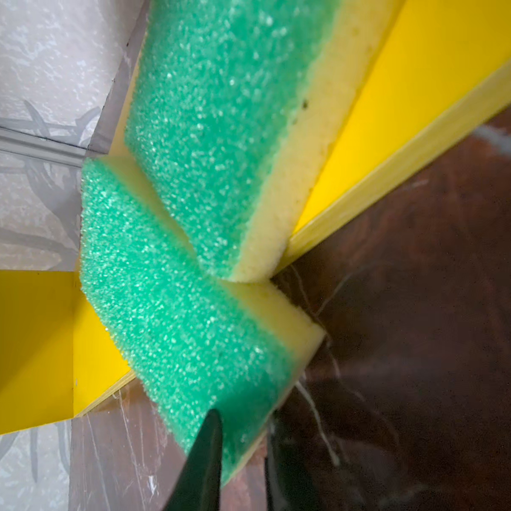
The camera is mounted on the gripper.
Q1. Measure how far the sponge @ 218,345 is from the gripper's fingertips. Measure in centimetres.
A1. 3.0 cm away.

